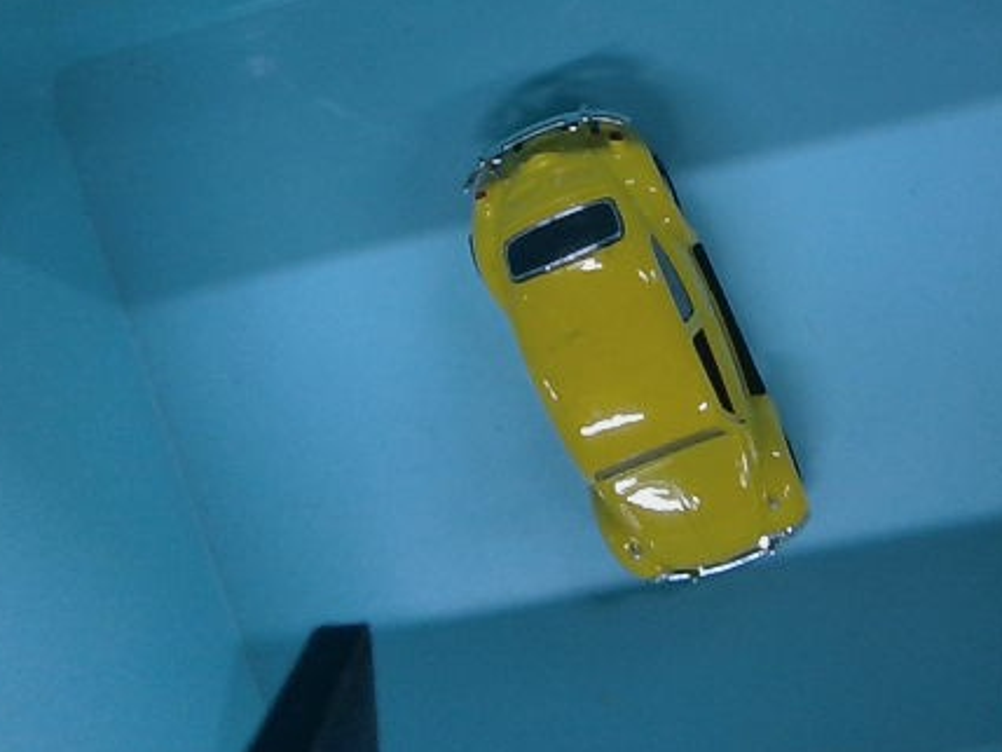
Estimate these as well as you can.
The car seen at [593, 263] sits 0.221 meters from the camera.
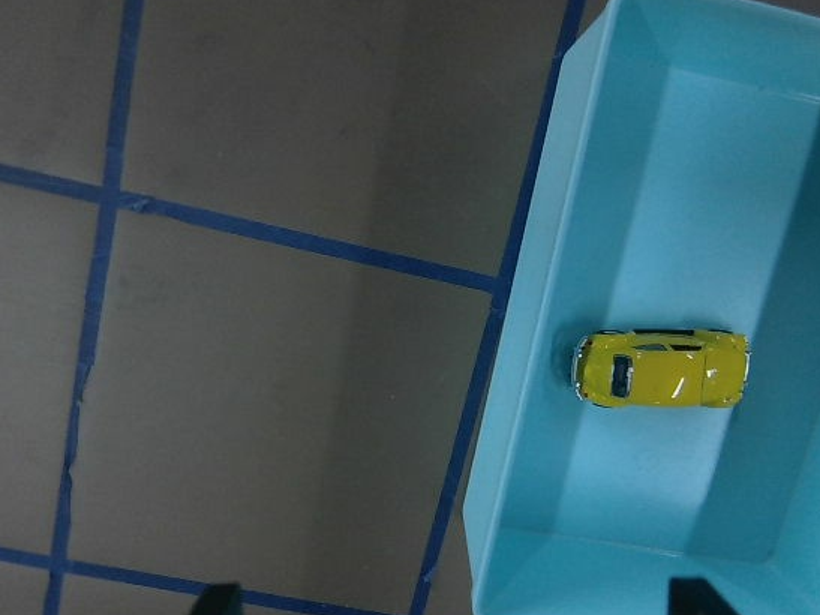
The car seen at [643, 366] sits 0.409 meters from the camera.
